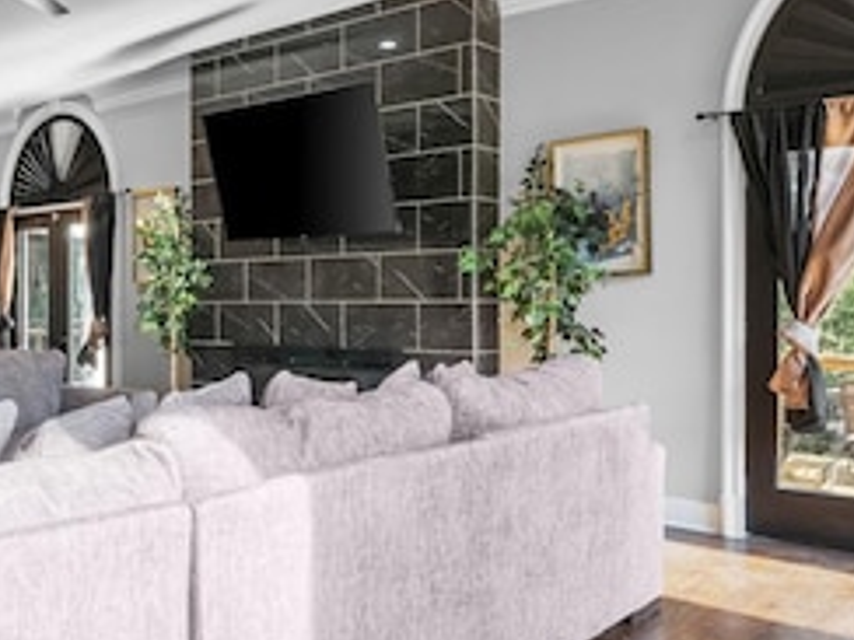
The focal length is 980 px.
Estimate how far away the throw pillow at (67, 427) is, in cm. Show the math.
Opposite edges: (14, 458), (137, 415)
Actual size ≈ 30.3 cm
Apparent size = √((137 - 14)² + (458 - 415)²) = 130 px
Distance from the camera = focal length × actual size / apparent size = 980 × 30.3 / 130 = 228.4 cm
